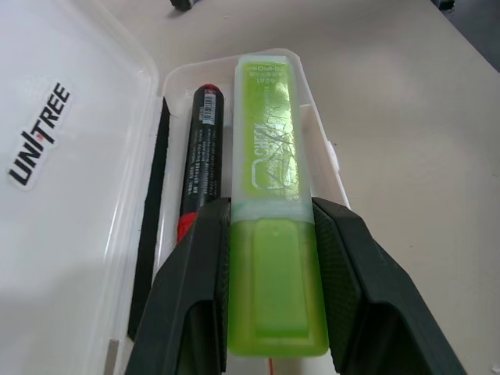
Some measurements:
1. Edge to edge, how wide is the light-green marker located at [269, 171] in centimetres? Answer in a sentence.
The span of the light-green marker located at [269, 171] from edge to edge is 2.3 centimetres.
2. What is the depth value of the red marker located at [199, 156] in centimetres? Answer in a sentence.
Seen from the camera, the red marker located at [199, 156] lies at a depth of 14.5 centimetres.
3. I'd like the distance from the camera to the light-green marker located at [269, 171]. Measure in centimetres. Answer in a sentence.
The estimated depth of the light-green marker located at [269, 171] from the camera is 9.6 centimetres.
